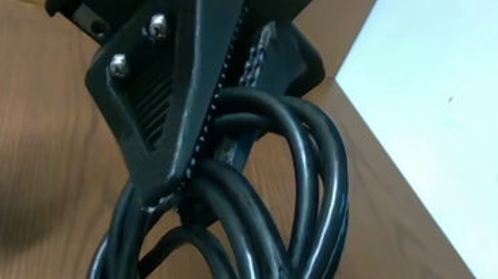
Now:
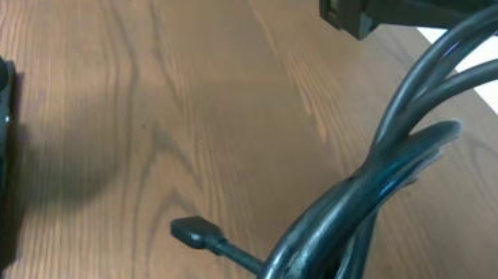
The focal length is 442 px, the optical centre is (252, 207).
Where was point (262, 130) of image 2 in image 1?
hidden
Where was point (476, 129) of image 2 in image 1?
[404, 216]
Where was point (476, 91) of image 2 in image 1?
[408, 181]
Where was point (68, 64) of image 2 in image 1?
[28, 105]
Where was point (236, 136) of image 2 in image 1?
hidden
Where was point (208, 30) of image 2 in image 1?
hidden
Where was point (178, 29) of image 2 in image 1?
hidden
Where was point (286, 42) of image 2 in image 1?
hidden
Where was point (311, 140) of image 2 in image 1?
hidden
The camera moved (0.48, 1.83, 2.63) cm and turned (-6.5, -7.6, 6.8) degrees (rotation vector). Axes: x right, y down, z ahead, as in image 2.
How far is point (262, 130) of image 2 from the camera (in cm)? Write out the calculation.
Match in image 1: hidden, so can't triangulate
Depth by eye ≈ 59.6 cm
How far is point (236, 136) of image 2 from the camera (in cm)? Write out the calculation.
Match in image 1: hidden, so can't triangulate
Depth by eye ≈ 58.0 cm
